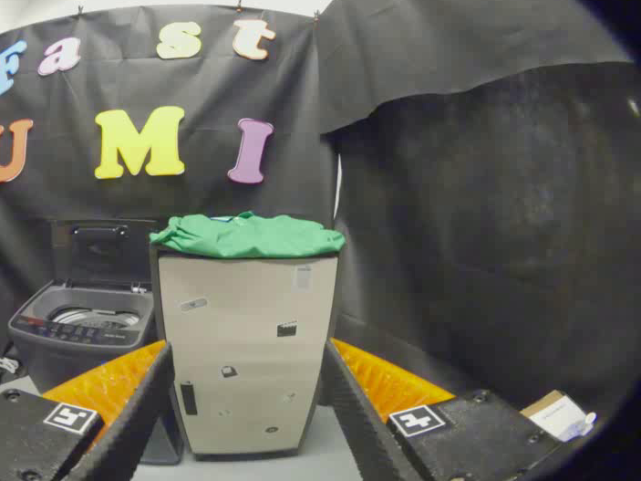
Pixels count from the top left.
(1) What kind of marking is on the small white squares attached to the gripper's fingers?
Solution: They carry black-and-white blocky patterns, like fiducial tags.
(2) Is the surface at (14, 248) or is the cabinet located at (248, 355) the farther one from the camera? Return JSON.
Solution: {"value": "surface at (14, 248)"}
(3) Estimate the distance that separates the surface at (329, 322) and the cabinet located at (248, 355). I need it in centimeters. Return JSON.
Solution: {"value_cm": 20.3}
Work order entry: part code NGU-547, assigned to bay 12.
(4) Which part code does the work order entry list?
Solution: NGU-547
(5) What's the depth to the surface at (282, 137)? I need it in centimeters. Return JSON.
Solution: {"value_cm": 120.6}
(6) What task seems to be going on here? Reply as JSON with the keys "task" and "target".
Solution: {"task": "approaching a cloth, perhaps to pick it up", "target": "green cloth"}
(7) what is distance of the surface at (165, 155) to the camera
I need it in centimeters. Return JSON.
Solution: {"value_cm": 98.9}
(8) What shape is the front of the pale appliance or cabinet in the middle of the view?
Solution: It is roughly a tall rectangle, appearing narrower toward the bottom.
